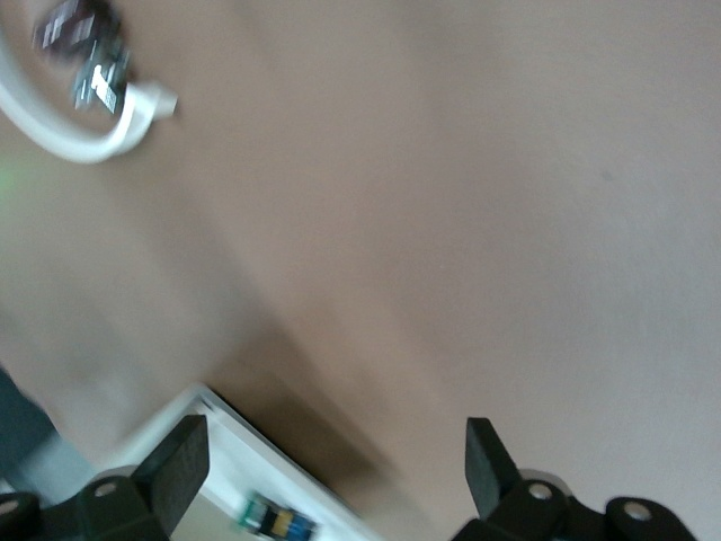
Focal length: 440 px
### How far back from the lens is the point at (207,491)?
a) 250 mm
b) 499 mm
b

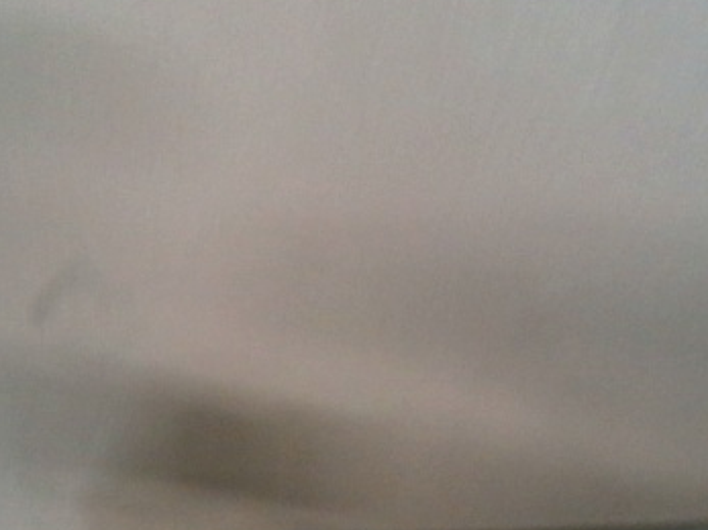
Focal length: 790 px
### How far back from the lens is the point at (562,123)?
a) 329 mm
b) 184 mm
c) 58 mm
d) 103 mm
b

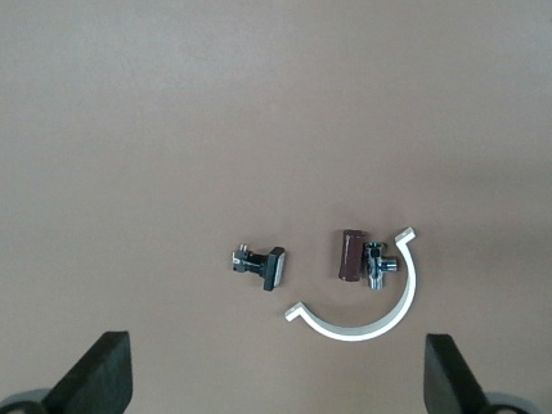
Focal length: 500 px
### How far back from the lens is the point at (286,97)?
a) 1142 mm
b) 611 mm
b

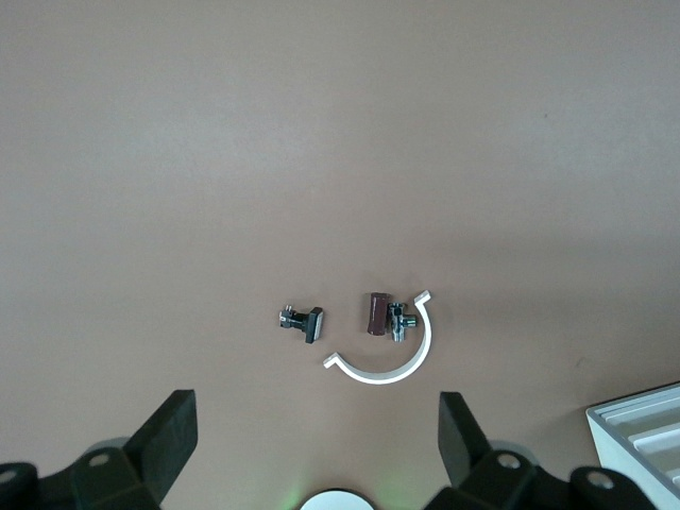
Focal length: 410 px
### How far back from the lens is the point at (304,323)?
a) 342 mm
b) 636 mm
b

